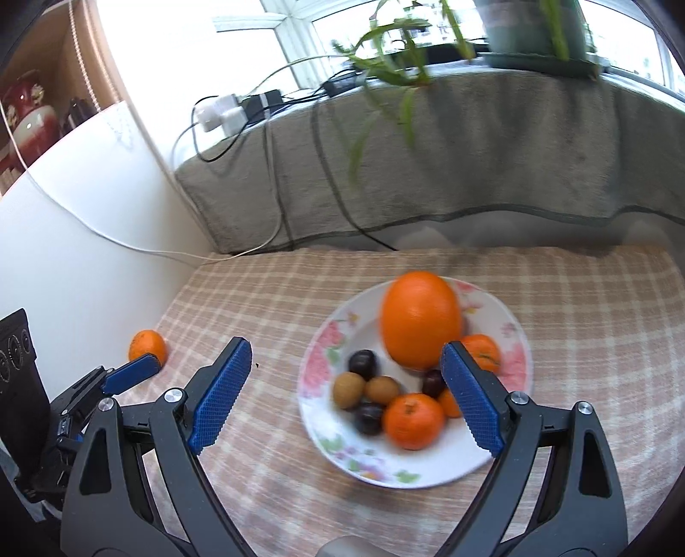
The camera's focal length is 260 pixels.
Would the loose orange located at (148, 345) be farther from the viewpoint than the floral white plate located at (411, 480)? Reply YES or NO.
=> YES.
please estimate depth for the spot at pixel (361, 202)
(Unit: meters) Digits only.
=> 0.320
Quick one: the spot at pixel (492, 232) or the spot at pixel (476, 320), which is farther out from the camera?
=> spot at pixel (492, 232)
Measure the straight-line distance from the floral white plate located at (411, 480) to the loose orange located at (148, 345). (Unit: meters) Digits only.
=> 0.374
